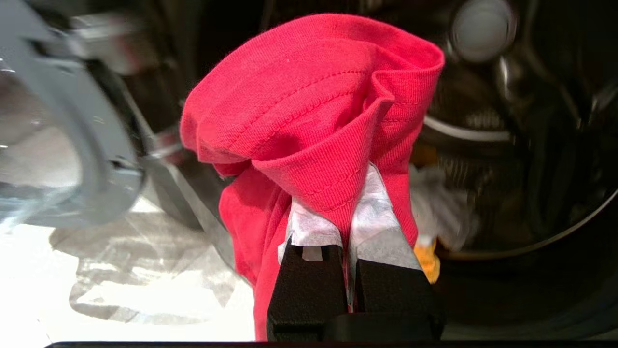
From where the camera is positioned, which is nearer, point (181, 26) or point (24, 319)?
point (181, 26)

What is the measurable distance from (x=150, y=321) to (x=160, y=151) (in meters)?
0.555

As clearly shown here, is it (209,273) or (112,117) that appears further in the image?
(209,273)

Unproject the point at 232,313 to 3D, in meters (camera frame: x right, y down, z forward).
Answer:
(-0.191, 0.332, 0.742)

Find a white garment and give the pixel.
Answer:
(439, 203)

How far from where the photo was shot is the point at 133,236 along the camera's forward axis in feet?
2.765

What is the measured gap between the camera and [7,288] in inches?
29.44

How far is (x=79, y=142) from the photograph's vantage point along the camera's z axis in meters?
0.330

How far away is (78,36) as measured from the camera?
255mm

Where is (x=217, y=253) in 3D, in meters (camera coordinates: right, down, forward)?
(-0.254, 0.210, 0.829)

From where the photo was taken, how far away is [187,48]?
0.970 ft

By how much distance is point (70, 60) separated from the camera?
265 mm

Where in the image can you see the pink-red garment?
(309,110)

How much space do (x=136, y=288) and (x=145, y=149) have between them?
0.566 meters

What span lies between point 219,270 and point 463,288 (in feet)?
2.049

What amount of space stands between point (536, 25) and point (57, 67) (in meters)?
0.527

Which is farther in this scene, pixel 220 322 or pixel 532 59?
pixel 220 322

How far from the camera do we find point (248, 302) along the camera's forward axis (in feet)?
2.482

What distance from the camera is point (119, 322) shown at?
2.352ft
